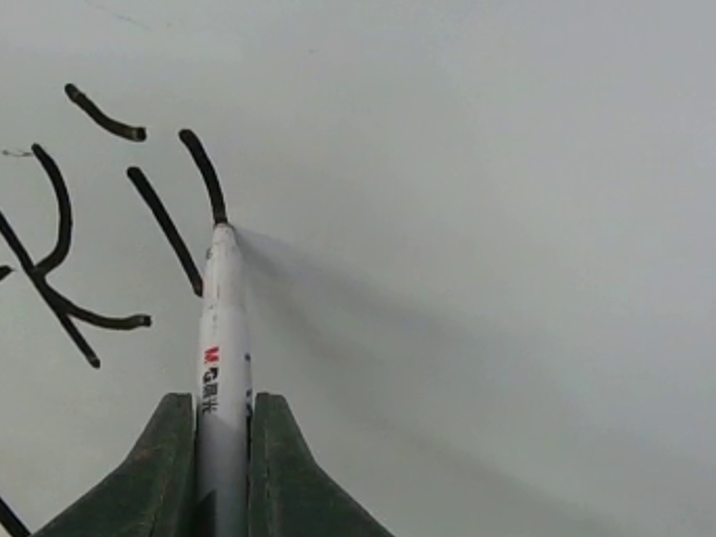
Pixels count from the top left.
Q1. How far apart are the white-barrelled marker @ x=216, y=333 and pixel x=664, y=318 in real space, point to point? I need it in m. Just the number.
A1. 0.097

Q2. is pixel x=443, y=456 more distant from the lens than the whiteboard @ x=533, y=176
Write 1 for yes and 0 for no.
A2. 1

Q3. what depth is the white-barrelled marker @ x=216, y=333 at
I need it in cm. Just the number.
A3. 15.6

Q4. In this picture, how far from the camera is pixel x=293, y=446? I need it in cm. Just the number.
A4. 11.9

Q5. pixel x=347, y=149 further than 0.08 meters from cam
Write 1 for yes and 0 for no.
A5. 1

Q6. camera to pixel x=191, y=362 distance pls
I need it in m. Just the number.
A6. 0.196

